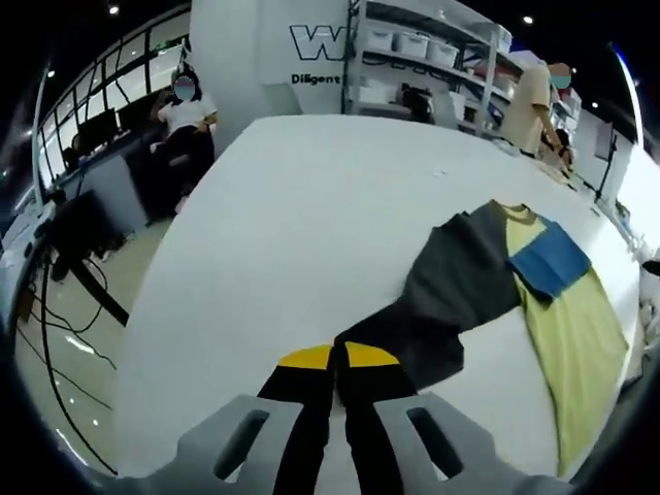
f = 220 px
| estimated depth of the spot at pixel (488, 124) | 203.8 centimeters |
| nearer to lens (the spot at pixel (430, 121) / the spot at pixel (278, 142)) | the spot at pixel (278, 142) |
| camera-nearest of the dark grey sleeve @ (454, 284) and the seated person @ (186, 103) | the dark grey sleeve |
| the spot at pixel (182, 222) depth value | 25.3 centimeters |
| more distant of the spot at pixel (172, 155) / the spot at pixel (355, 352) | the spot at pixel (172, 155) |
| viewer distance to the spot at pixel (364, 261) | 21.7 centimeters |
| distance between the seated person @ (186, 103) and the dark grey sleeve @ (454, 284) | 208.2 centimeters |
